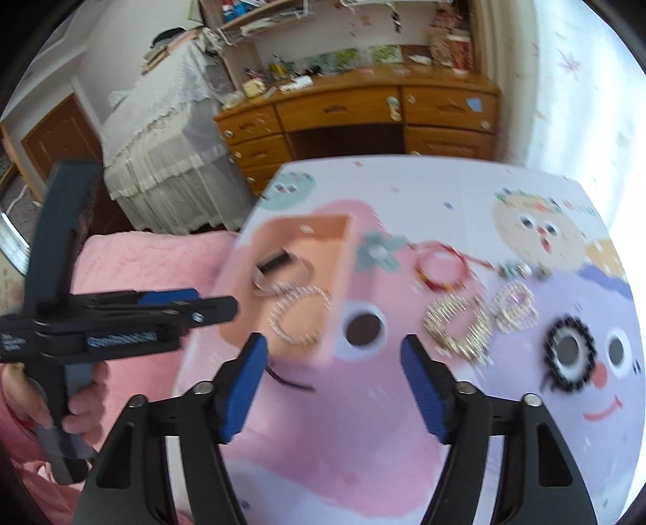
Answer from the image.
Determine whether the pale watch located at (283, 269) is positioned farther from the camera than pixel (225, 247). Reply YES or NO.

NO

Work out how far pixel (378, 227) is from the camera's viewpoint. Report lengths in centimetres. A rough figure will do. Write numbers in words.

Thirty-five centimetres

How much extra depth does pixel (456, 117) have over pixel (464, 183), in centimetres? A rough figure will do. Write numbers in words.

Twenty-nine centimetres

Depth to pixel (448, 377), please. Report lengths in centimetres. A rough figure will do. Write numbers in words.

Eight centimetres

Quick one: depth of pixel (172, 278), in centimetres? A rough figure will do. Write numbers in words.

Sixty centimetres

